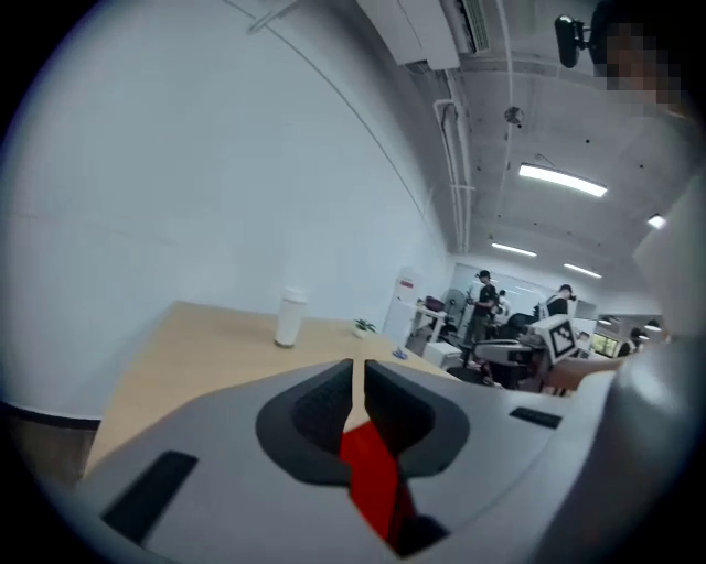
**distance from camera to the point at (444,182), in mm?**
2828 millimetres.

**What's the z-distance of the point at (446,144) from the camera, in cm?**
145.5 centimetres.

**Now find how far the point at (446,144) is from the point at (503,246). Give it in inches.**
147.7 inches.

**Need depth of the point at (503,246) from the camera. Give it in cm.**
362.9 centimetres.

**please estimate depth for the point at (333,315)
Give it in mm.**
1294 millimetres.

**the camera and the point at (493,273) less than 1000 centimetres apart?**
Yep.

